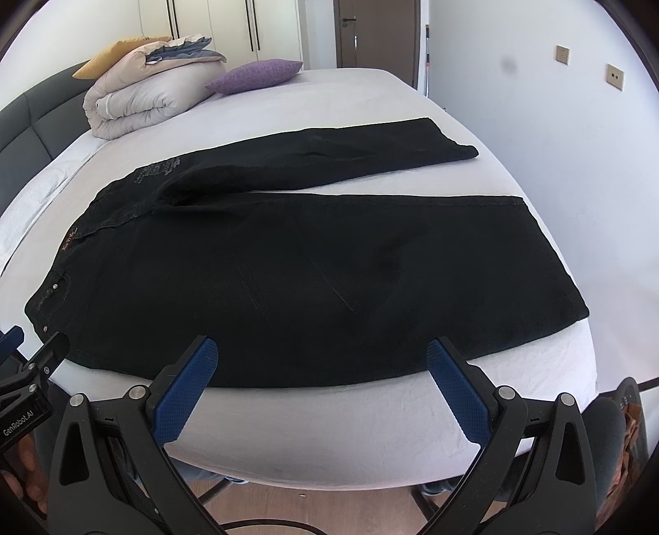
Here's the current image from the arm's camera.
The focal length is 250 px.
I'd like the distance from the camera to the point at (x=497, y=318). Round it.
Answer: ~6 inches.
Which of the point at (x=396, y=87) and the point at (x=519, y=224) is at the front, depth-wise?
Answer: The point at (x=519, y=224).
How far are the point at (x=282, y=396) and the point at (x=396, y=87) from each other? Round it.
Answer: ~36 inches.
